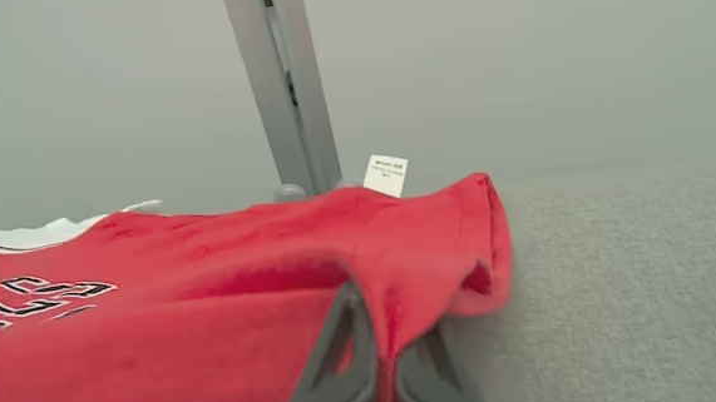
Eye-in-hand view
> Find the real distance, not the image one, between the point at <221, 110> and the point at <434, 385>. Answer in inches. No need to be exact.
26 in
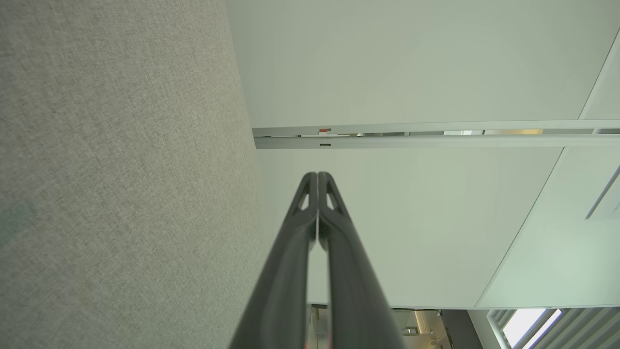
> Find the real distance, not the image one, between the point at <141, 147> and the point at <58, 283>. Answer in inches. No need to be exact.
4 in
